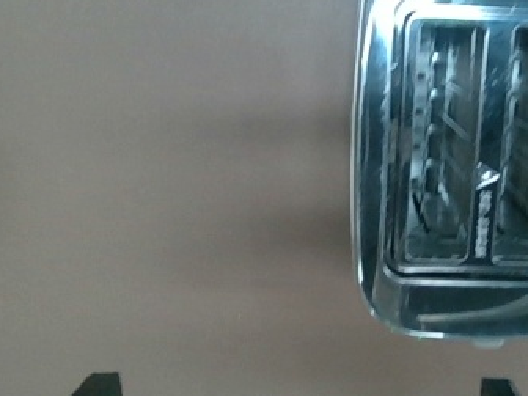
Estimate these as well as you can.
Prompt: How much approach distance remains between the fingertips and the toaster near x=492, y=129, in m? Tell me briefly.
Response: 0.193 m or so.

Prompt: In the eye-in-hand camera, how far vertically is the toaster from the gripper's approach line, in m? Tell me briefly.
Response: About 0.061 m up.

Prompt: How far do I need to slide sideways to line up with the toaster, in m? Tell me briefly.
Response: Should be 0.096 m right.

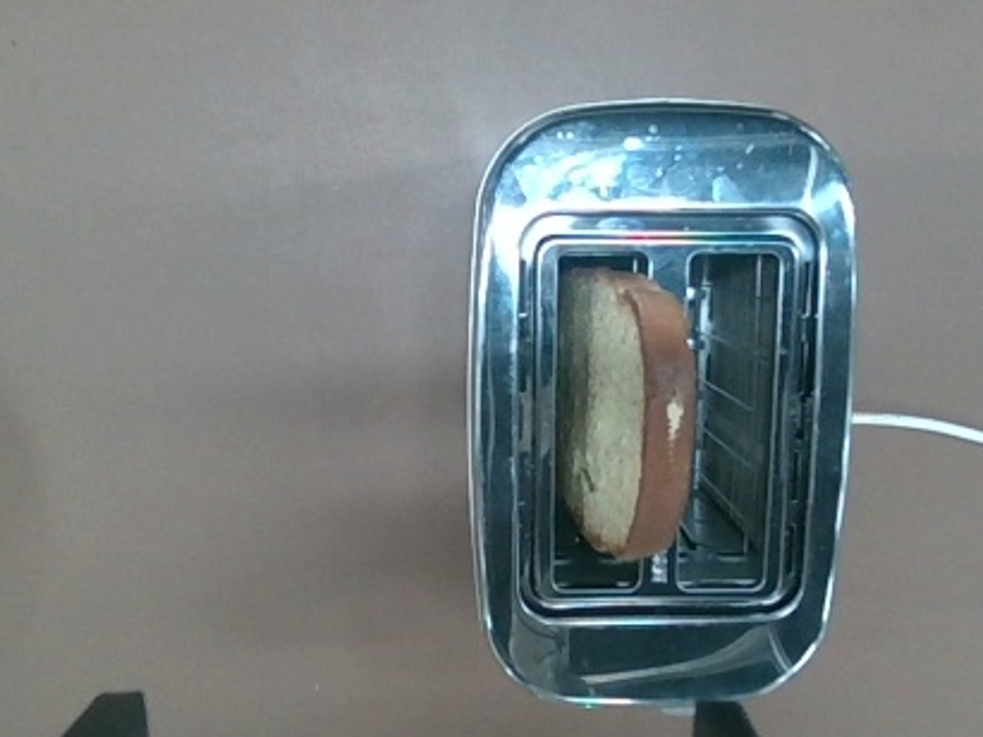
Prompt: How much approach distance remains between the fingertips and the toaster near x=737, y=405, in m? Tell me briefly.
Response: 0.250 m or so.

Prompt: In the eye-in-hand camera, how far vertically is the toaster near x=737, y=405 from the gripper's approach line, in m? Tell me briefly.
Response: About 0.021 m up.

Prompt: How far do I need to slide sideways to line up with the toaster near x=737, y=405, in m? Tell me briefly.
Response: Should be 0.122 m right.

